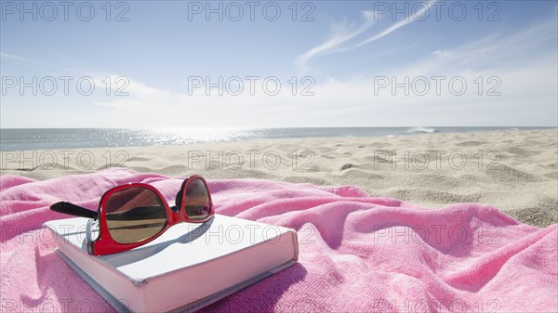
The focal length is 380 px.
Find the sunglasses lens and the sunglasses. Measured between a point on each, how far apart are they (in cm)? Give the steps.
Sunglasses lens: at (135, 215), depth ≈ 33.0 cm
Sunglasses: at (139, 215), depth ≈ 33.2 cm
Gap across the image ≈ 0.3 cm
Depth gap = 33.2 - 33.0 = 0.2 cm
Straight-line distance = √(gap across the image² + depth gap²) = √(0.3² + 0.2²) = 0.4 cm
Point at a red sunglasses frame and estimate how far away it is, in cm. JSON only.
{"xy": [117, 247], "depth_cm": 29.5}
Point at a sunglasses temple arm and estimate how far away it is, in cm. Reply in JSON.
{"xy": [73, 210], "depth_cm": 34.0}
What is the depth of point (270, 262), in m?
0.31
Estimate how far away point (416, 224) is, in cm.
45.2
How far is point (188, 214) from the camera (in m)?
0.38
